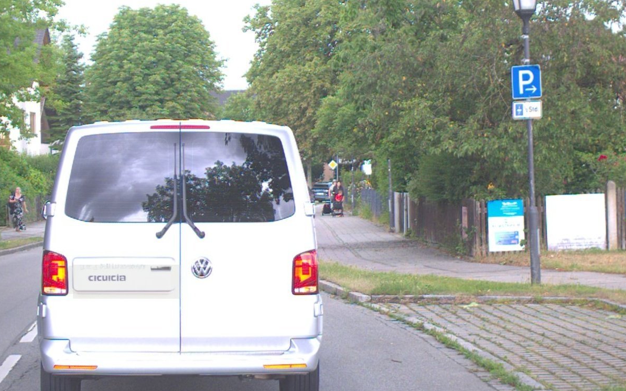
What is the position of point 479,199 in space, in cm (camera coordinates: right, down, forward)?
(302, 7, 3272)

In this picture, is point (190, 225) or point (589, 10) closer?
point (190, 225)

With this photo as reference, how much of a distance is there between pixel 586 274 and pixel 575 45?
3828 mm

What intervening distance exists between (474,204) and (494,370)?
18.4 metres

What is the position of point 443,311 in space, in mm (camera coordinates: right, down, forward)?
(1571, 1381, 21651)

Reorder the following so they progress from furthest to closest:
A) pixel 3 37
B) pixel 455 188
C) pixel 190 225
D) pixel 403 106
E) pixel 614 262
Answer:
pixel 3 37 > pixel 455 188 > pixel 403 106 > pixel 614 262 > pixel 190 225

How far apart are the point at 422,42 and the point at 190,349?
2114 cm

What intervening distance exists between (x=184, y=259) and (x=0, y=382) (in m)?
3.74

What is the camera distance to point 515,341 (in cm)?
1744

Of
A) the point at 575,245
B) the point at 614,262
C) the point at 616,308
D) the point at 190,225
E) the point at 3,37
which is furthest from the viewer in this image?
the point at 3,37

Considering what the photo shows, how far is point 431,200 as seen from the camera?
140 feet

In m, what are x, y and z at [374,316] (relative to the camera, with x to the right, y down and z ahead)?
(0.72, 1.41, 21.06)

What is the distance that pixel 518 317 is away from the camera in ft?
66.0

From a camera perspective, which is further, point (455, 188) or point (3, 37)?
point (3, 37)

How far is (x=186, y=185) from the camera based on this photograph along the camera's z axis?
11019mm

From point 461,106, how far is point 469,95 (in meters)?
0.29

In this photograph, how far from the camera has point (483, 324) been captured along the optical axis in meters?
19.8

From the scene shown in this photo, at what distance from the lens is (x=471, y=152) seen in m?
30.6

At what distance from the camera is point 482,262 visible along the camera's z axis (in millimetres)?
30292

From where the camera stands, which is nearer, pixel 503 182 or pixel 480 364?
pixel 480 364

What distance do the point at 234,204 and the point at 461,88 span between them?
2126 centimetres

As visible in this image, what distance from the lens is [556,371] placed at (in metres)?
14.6

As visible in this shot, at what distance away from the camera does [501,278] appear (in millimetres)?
26490
